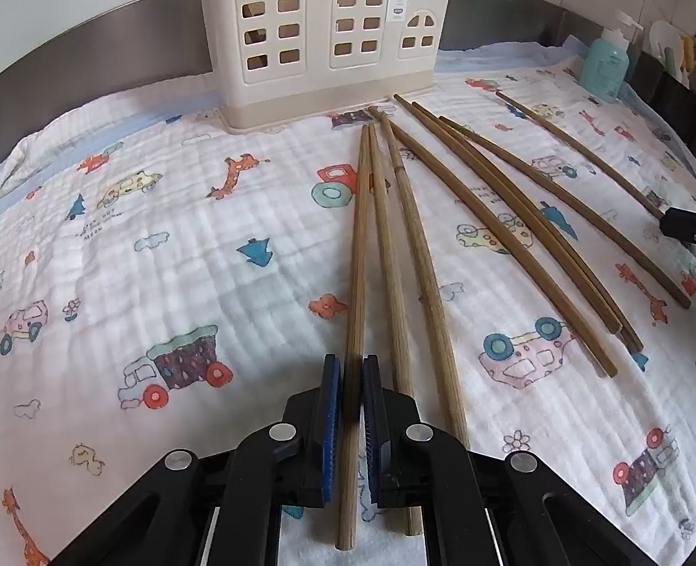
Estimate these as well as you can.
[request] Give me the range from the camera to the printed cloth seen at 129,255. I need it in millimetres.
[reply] About 153 mm
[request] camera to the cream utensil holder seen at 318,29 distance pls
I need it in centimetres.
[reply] About 17.8 cm
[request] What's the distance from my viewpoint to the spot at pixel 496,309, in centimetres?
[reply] About 14.4 cm
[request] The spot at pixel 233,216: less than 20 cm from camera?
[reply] Yep
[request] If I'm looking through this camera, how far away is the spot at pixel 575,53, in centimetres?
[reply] About 38.9 cm
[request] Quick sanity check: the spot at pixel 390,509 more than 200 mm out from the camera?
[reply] Nope
